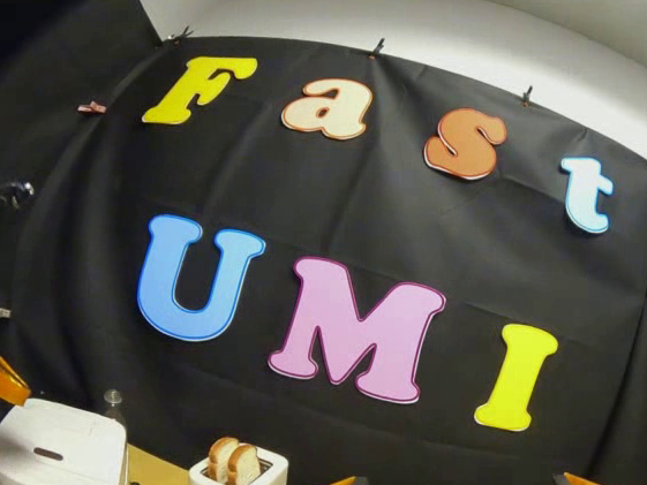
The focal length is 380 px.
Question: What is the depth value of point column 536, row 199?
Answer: The camera is separated from point column 536, row 199 by 35.3in.

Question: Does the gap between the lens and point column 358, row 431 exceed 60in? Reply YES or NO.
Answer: NO

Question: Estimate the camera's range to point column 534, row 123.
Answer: The distance between the lens and point column 534, row 123 is 39.0in.

